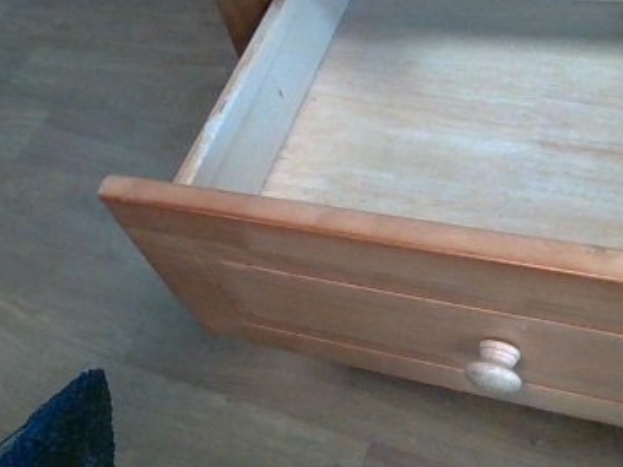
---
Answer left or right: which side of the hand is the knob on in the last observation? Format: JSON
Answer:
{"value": "right"}
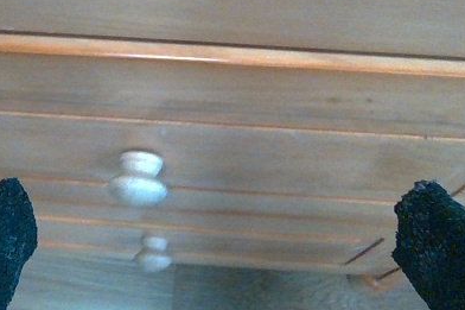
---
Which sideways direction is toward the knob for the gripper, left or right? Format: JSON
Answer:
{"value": "left"}
